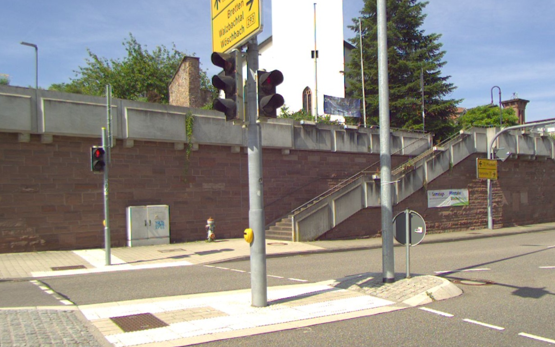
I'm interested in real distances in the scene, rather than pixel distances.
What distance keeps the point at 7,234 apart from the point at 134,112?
5264mm

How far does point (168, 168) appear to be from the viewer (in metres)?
16.2

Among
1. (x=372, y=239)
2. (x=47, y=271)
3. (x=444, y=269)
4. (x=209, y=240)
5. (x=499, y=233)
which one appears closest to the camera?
(x=444, y=269)

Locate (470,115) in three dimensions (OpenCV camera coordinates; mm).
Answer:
(15787, -4504, 36562)

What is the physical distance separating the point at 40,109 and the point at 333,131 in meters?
12.6

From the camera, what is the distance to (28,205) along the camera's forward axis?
43.2ft

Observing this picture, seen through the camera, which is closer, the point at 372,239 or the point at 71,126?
the point at 71,126

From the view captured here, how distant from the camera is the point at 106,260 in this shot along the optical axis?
11.4 metres

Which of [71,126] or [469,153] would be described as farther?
[469,153]

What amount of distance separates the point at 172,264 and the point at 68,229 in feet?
16.6

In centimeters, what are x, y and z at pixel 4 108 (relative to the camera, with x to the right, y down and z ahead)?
(-770, -173, 1257)

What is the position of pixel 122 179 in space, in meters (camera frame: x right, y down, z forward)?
(-5.29, 0.20, 15.06)

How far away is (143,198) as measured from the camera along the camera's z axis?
15553mm

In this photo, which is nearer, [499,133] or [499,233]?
[499,233]

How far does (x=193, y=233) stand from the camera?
54.8 ft

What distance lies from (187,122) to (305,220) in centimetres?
554

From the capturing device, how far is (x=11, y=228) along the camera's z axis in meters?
12.9

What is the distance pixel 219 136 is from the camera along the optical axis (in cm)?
1719

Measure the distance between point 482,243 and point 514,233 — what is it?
20.1ft

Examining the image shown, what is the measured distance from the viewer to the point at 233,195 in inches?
710

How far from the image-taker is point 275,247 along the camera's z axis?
1389 centimetres

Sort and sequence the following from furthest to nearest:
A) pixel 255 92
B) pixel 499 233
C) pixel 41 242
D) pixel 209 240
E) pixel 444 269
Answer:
pixel 499 233 > pixel 209 240 > pixel 41 242 > pixel 444 269 > pixel 255 92

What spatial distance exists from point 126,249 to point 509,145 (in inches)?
845
